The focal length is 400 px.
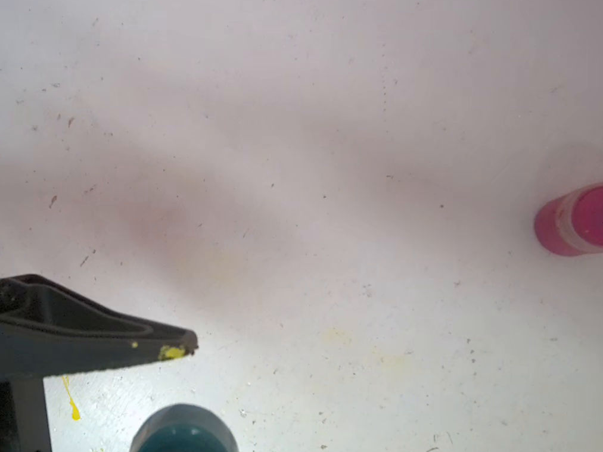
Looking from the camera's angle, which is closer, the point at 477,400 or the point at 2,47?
the point at 477,400

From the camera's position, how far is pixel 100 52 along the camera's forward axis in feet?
1.017

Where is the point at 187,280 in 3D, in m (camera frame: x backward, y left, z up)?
(-0.282, 0.084, -0.037)

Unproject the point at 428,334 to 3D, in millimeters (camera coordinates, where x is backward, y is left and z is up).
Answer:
(-279, -75, -65)

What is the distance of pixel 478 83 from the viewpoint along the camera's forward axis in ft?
0.993

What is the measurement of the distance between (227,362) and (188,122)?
16.9 cm

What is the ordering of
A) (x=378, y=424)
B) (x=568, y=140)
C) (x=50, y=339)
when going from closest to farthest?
(x=50, y=339) → (x=378, y=424) → (x=568, y=140)

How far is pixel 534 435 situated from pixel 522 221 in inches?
4.63

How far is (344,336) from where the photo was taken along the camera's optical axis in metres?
0.278

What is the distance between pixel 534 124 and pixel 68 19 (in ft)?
1.130

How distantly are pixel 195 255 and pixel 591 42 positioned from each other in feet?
0.872

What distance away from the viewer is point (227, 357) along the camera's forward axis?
274 mm

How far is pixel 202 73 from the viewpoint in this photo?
306 millimetres

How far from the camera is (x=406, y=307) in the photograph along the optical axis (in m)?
0.281

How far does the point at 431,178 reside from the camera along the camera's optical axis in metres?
0.294

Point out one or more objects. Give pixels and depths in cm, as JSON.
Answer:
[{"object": "pink jar", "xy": [590, 219], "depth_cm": 25.7}]

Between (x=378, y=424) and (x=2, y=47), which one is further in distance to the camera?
(x=2, y=47)

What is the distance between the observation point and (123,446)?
0.262 m
